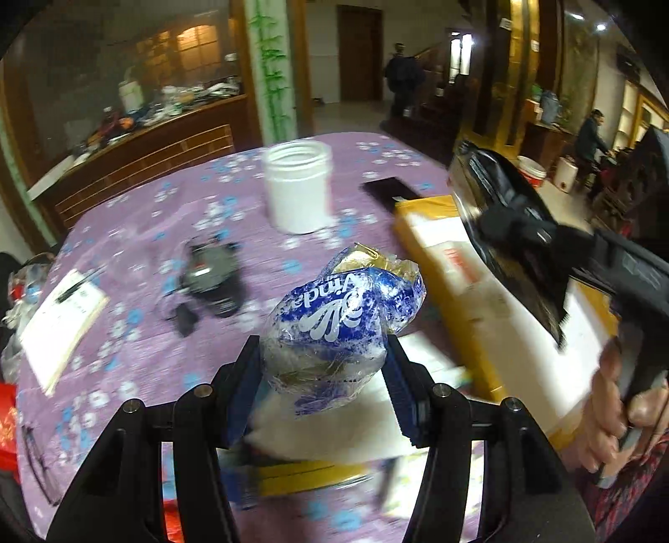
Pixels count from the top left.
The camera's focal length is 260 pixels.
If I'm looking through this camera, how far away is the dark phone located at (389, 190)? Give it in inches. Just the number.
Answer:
15.7
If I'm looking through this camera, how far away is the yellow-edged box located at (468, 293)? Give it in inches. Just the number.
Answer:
8.6
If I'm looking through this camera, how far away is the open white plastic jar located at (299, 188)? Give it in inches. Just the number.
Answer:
11.4
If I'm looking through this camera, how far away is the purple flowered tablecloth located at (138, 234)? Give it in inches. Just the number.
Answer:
14.5
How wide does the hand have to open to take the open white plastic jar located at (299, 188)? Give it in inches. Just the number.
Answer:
3.3
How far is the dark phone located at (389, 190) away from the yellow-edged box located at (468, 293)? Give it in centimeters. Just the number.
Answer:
24.1
